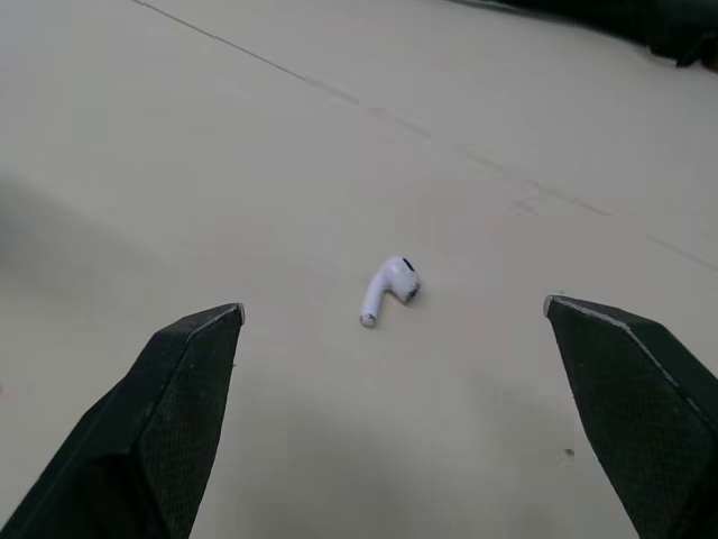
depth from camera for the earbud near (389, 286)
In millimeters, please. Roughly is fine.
174
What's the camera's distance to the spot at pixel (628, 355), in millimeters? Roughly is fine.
72
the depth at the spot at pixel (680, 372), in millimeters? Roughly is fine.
64
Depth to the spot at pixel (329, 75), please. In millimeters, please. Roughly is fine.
294
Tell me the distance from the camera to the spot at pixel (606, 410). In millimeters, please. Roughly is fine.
79
